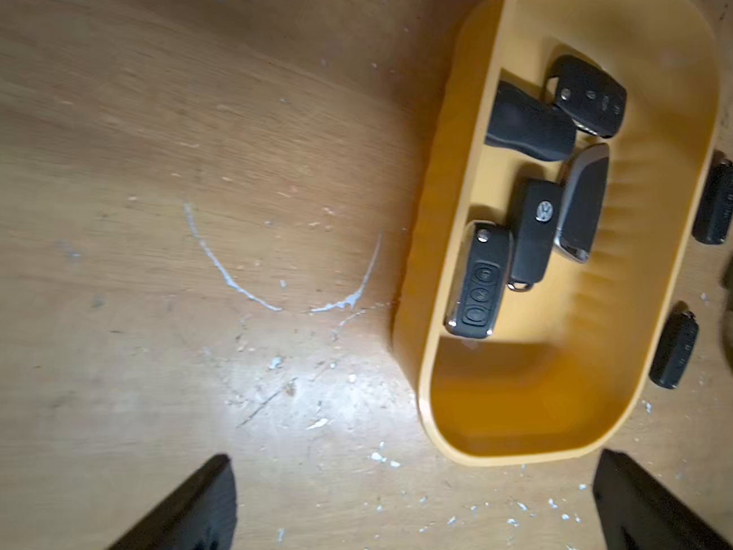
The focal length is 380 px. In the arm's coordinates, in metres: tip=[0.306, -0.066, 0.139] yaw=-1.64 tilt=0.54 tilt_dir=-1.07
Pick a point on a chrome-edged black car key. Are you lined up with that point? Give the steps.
Chrome-edged black car key: at (584, 180)
Spot straight below the gripper: (304, 310)
Offset right in the picture ≈ 0.188 m
Offset up in the picture ≈ 0.066 m
Picture right, in the arm's axes = (cos(yaw), sin(yaw)) = (cos(-1.64), sin(-1.64)) = (-0.069, -0.998)
Picture up, in the arm's axes = (-sin(yaw), cos(yaw)) = (0.998, -0.069)
Move = offset right * picture right + offset up * picture up = 0.188 * (-0.069, -0.998) + 0.066 * (0.998, -0.069) = (0.053, -0.192) m
New position = tip + move = (0.306, -0.066) + (0.053, -0.192) = (0.359, -0.258) m
Distance to move = sqrt(0.053^2 + (-0.192)^2) = 0.199 m
Lined up (within 0.02 m)? 0.199 >= 0.02, so no
